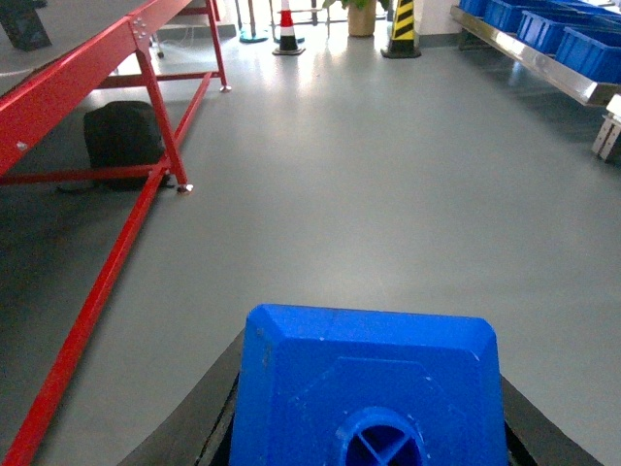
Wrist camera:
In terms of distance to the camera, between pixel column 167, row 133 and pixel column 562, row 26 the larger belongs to pixel column 562, row 26.
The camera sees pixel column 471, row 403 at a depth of 6 centimetres.
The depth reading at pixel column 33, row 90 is 87 centimetres.
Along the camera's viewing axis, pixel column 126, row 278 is 151 centimetres out.
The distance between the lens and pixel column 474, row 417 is 6 centimetres.
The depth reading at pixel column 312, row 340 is 6 centimetres.
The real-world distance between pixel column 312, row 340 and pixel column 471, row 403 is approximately 3 centimetres.
